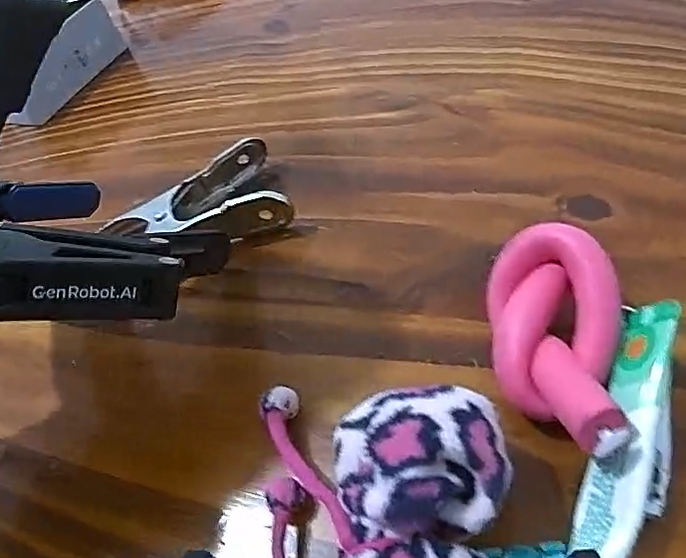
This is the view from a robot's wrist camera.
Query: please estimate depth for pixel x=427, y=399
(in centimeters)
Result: Around 15.6 cm.
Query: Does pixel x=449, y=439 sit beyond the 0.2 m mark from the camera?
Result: Nope.
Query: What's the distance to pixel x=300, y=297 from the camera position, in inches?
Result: Around 9.8 in.
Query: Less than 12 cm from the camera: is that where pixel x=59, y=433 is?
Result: Nope.
